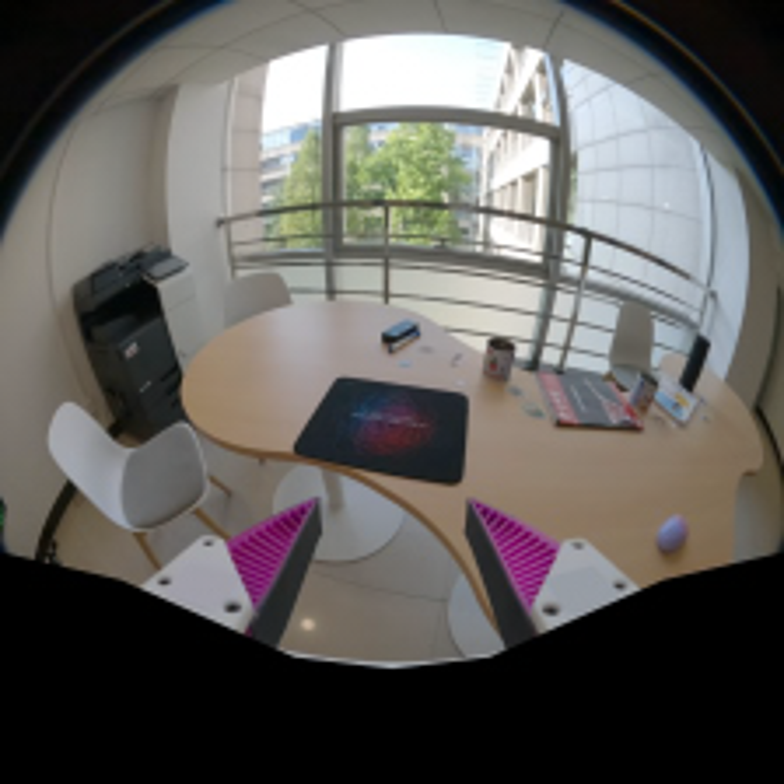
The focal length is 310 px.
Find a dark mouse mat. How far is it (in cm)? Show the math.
Location: (383, 428)
Edges: (309, 418), (462, 440)
Apparent size = √((462 − 309)² + (440 − 418)²) = 155 px
Actual size ≈ 29.5 cm
Depth = focal length × actual size ÷ apparent size = 310 × 29.5 ÷ 155 = 59.0 cm
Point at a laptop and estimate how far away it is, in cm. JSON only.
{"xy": [589, 397], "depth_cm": 65.4}
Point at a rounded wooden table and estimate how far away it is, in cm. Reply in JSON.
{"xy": [316, 369], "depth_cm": 74.6}
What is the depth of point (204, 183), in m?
1.514
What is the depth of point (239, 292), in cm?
135.6
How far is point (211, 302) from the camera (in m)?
2.033
